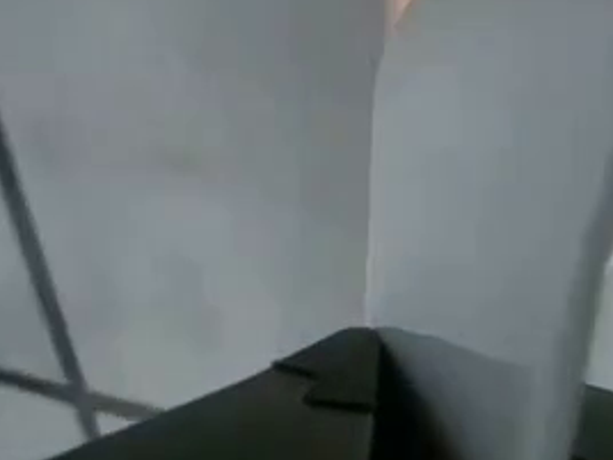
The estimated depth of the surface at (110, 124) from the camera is 1.23 m.
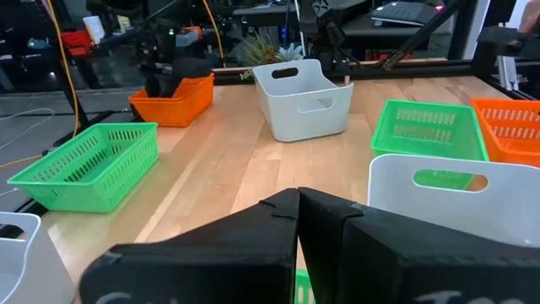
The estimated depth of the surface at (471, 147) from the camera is 0.33 m.
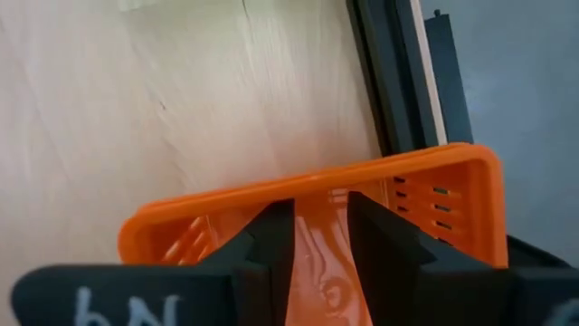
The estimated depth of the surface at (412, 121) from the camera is 0.13 m.
